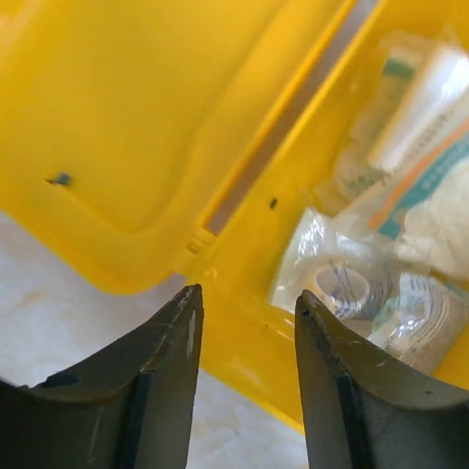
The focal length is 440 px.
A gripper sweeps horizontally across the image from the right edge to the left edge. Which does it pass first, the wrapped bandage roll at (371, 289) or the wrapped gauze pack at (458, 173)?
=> The wrapped gauze pack
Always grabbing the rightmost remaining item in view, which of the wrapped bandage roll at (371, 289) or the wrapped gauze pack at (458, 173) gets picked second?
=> The wrapped bandage roll
